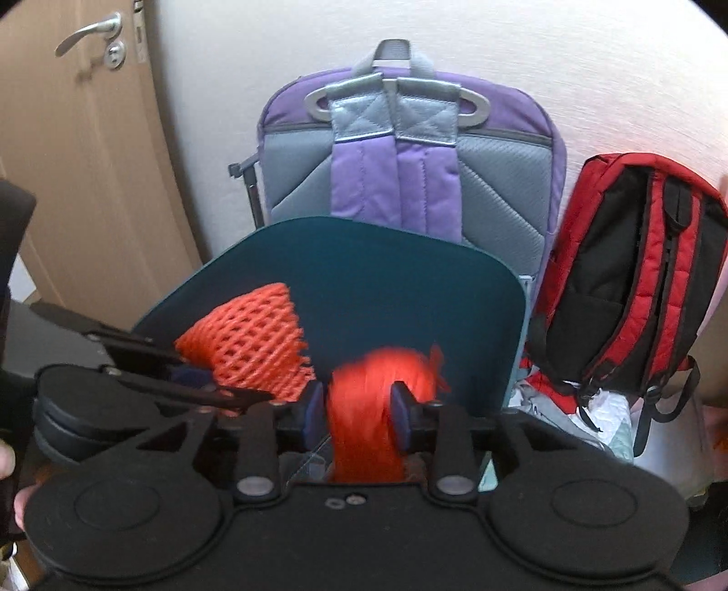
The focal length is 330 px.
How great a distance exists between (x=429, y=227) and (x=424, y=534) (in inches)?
10.30

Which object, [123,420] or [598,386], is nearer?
[123,420]

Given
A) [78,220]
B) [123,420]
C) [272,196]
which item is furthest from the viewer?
[78,220]

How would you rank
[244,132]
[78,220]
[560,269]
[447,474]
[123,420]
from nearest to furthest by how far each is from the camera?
1. [447,474]
2. [123,420]
3. [560,269]
4. [244,132]
5. [78,220]

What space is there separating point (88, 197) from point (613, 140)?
966 millimetres

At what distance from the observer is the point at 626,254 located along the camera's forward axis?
0.326 metres

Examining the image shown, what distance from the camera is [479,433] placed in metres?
0.084

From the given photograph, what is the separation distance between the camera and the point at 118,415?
0.084 m

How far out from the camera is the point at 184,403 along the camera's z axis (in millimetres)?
117

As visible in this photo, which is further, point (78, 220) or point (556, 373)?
point (78, 220)

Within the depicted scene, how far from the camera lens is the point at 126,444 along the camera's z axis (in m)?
0.061

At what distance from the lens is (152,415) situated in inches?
3.70

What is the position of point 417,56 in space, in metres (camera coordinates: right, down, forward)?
(0.047, -0.194, 0.205)

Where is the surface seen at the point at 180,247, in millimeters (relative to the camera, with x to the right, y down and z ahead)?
(-358, -125, 616)

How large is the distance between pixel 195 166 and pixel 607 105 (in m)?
0.722

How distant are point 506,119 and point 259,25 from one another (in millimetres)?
429

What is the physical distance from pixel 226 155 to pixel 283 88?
35.7 centimetres

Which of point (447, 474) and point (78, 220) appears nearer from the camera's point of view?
point (447, 474)

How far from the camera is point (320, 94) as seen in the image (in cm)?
24.4

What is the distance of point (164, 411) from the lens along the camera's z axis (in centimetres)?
10.7

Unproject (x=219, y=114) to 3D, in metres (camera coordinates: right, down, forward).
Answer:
(-0.249, -0.351, 0.503)

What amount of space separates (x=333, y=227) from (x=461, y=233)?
4.22 inches

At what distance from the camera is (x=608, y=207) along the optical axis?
1.028 ft
